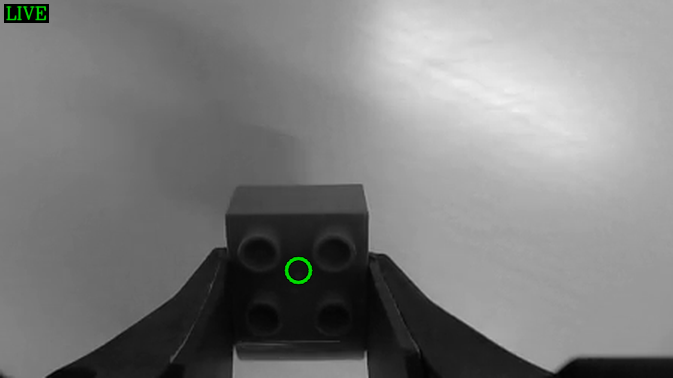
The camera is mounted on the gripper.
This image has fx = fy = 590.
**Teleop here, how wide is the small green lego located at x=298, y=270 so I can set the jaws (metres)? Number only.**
0.030

